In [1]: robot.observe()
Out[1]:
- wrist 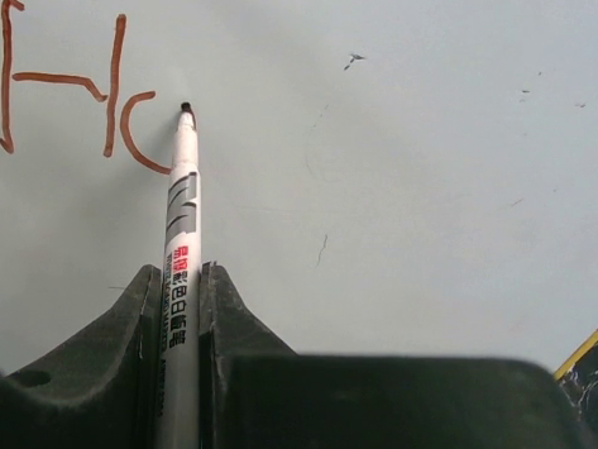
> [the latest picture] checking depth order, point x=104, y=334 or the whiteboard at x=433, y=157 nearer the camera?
Point x=104, y=334 sits closer.
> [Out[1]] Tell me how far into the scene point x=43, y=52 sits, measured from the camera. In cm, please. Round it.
I'd say 17 cm.
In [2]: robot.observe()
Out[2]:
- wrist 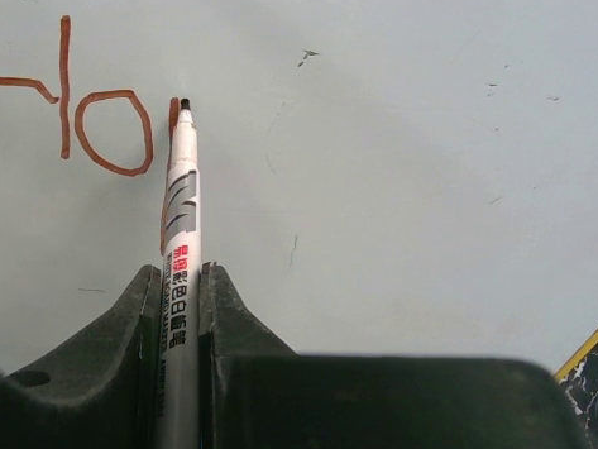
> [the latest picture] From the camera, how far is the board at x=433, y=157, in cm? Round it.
Maybe 23 cm.
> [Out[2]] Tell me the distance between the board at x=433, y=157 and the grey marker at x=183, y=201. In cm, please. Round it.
approx 12 cm
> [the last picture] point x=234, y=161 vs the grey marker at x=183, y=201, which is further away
Point x=234, y=161 is farther.
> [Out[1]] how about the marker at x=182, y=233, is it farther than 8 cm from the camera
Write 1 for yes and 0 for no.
1
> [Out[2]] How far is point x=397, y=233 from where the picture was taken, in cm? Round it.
25 cm, roughly.
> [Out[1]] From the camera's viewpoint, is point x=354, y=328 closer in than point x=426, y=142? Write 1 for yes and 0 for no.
0
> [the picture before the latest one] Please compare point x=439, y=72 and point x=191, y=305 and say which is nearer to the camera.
Pretty sure it's point x=191, y=305.
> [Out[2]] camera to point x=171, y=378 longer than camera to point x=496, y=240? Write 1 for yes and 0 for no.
0
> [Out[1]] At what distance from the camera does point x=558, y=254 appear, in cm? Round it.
I'd say 29 cm.
